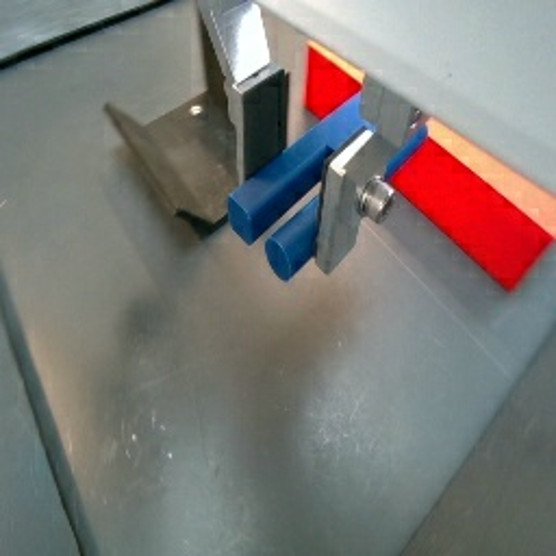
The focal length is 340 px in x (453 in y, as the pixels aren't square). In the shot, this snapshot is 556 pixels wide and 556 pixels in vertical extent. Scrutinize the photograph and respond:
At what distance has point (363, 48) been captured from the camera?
7.5 centimetres

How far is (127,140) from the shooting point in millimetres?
267

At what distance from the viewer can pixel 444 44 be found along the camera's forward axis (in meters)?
0.06

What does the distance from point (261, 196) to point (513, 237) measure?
19.5 cm

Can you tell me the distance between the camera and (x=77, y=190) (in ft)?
0.96

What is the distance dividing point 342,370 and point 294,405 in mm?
37

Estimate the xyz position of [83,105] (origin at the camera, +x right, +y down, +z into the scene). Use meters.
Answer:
(-0.192, -0.134, 0.345)

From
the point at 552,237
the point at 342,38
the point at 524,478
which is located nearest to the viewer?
the point at 342,38

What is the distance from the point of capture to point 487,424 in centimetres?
21.1

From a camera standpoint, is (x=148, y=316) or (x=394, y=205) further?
(x=394, y=205)

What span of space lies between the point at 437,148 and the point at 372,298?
98 millimetres

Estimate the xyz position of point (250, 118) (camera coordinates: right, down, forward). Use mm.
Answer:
(-8, -48, 136)

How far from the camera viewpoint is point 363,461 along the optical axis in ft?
0.66

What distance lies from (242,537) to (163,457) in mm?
57

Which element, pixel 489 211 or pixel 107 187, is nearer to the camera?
pixel 489 211

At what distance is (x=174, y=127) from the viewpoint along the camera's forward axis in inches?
12.61

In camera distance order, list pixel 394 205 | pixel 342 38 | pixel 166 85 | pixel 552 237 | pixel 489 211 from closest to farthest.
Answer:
pixel 342 38 < pixel 552 237 < pixel 489 211 < pixel 394 205 < pixel 166 85

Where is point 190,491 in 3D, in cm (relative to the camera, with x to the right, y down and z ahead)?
(-4.6, 9.0, 19.2)

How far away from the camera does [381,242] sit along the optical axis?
273 millimetres

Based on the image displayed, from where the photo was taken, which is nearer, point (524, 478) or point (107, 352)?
point (524, 478)

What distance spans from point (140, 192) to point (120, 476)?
175 millimetres

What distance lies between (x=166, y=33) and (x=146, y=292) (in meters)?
0.28

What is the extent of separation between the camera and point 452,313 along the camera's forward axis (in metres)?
0.24
